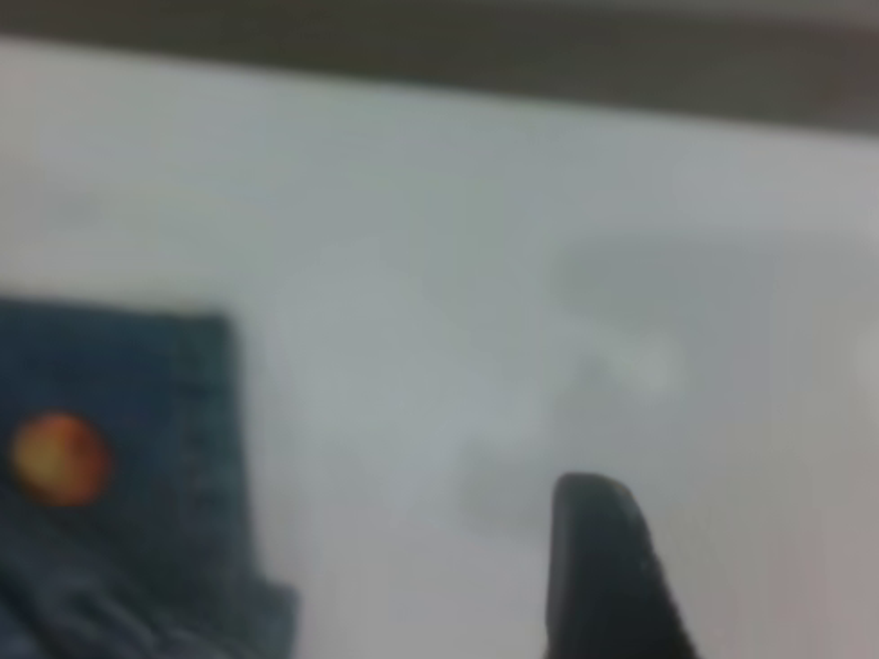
the orange ball z-depth:
35.7 centimetres
gripper opening for the orange ball:
3.2 centimetres
